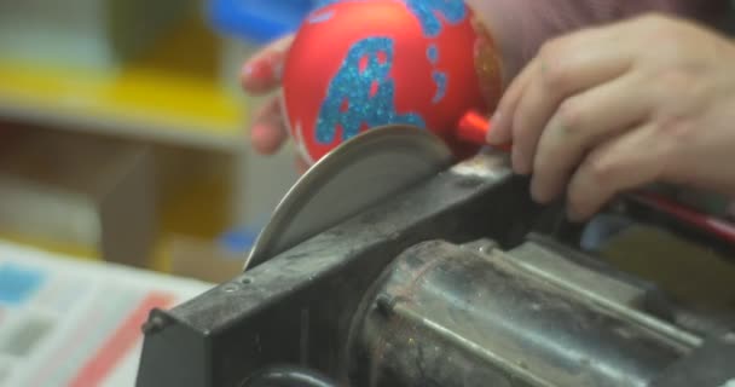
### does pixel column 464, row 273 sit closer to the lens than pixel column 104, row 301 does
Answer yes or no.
yes

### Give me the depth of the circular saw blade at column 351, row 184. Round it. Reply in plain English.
I'd estimate 52 cm.

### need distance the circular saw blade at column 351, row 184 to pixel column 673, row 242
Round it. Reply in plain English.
~16 cm

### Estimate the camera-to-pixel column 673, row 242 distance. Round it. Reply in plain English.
It's about 60 cm away.

